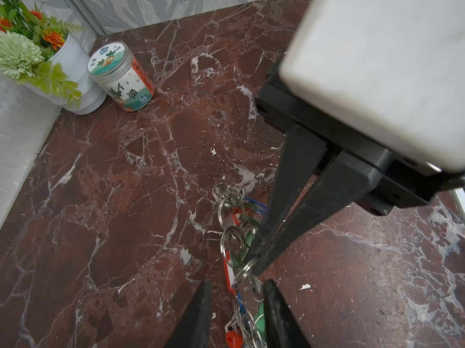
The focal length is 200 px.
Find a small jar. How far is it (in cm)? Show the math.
Location: (114, 68)
Edge pixels: (104, 90), (139, 63)
Span in the image = √((139 − 104)² + (90 − 63)²) = 44 px
True span ≈ 8.0 cm
Distance from the camera = focal length × true span ÷ span in the image = 200 × 8.0 ÷ 44 = 36.4 cm
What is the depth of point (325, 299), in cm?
22.6
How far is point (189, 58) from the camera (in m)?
0.458
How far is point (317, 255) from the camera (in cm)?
24.6
